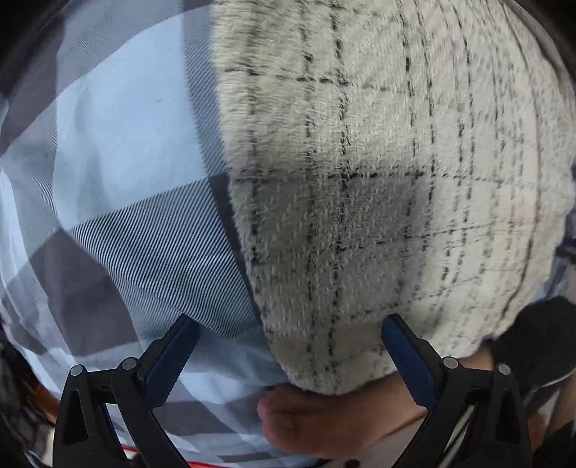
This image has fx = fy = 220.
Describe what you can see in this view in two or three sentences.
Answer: A cream, loosely woven or knitted piece of fabric lies over a blue, grey and white checked cloth. Two dark gripper fingertips reach in from the bottom of the view, and part of a person's bare skin, perhaps a hand or foot, shows near the lower edge of the cream fabric. Dark shapes and other clutter are partly visible around the edges.
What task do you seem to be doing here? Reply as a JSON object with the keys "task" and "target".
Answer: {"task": "handling fabric, possibly to pick up or fold it", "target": "cream woven fabric"}
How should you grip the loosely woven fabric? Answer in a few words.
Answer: Gently pinch a fold, avoiding snags and skin.
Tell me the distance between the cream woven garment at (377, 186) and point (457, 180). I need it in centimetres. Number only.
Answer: 4.2
